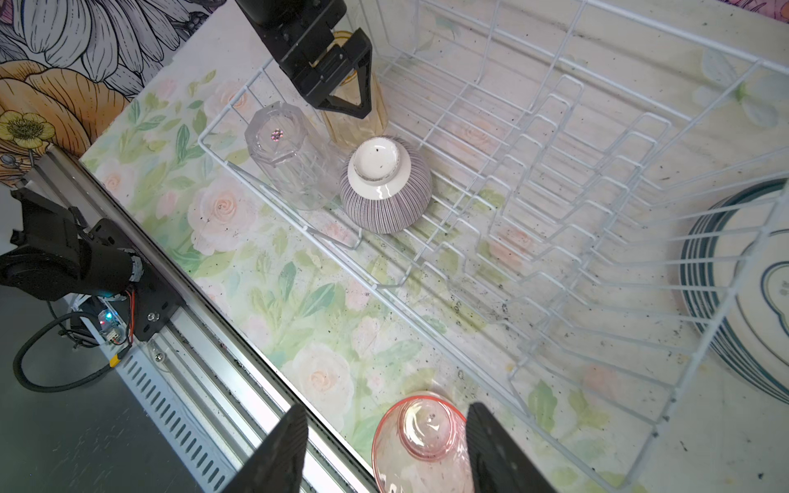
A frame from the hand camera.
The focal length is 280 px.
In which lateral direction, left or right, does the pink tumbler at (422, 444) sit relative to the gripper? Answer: right
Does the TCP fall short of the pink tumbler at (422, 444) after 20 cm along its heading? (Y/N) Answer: N
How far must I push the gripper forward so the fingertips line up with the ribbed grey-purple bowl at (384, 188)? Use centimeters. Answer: roughly 22.7 cm
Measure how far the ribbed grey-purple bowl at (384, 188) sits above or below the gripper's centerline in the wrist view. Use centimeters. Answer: up by 2.1 cm
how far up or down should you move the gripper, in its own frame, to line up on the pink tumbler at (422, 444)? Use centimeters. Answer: down by 20.4 cm
